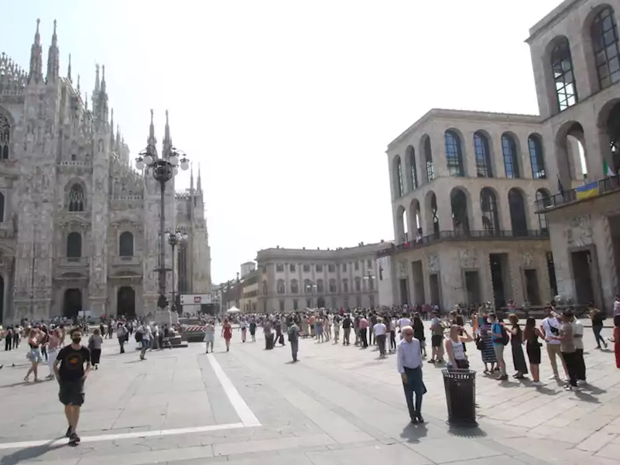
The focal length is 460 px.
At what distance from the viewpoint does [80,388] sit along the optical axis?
6.26m

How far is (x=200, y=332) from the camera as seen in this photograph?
25436mm

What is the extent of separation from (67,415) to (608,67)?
28.3m

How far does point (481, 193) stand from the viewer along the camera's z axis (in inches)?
1517

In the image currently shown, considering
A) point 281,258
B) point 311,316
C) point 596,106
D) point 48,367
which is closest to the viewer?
point 48,367

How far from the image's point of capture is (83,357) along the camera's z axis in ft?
21.3

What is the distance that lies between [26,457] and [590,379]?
32.6ft

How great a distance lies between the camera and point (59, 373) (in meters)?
6.21

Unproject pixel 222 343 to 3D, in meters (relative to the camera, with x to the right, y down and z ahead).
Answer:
(-4.99, 6.29, 25.90)

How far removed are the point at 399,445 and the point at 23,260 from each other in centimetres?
3869

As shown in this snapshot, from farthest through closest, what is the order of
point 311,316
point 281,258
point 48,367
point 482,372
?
point 281,258 > point 311,316 > point 48,367 > point 482,372

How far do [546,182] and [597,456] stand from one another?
38.8 m

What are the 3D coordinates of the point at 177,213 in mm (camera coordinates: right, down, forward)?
(-16485, -2284, 56612)

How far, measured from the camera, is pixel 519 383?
31.1 ft

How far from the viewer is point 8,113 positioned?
3933 centimetres

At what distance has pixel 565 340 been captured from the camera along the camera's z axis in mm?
8566

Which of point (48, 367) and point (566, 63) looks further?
point (566, 63)

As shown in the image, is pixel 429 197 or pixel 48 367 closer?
pixel 48 367

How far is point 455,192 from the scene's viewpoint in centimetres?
3906

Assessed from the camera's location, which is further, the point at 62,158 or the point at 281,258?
the point at 281,258

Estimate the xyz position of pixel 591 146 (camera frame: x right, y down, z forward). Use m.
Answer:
(14.22, -4.33, 23.59)

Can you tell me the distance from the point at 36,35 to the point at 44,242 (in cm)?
1884

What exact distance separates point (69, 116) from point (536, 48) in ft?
131
